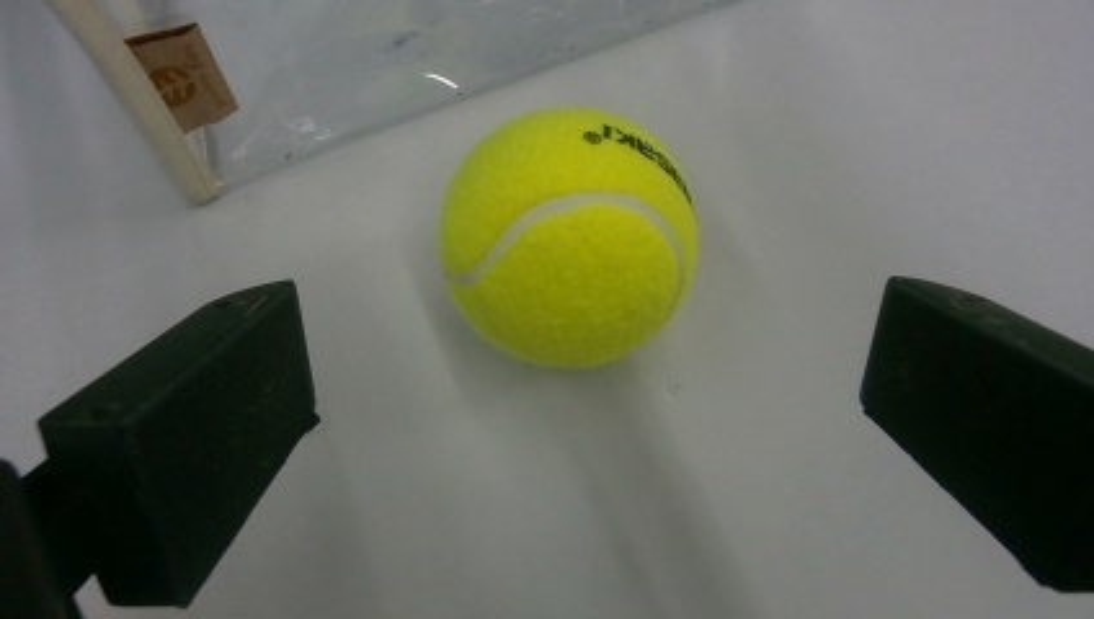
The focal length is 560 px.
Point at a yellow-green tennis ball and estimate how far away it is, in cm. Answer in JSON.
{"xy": [568, 215], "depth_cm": 11.8}
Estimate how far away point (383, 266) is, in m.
0.180
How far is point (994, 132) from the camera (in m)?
0.203
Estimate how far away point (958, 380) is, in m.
0.072
